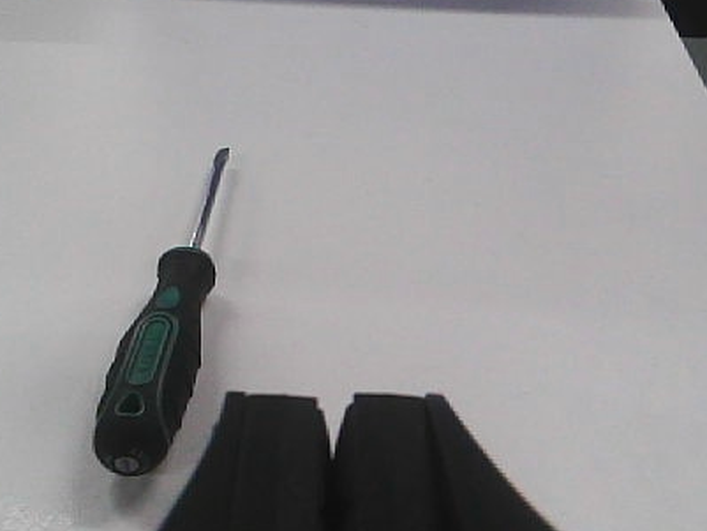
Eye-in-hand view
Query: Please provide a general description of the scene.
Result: A screwdriver with a black and green handle and a metal shaft lies on the left side of a plain, pale surface. The two dark fingers of a gripper are visible at the bottom of the view, and the rest of the surface is largely empty.
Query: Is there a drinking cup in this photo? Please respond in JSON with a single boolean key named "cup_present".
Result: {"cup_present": false}
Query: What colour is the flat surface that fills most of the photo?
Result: The flat surface is white.
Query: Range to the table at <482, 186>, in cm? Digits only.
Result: 46.1
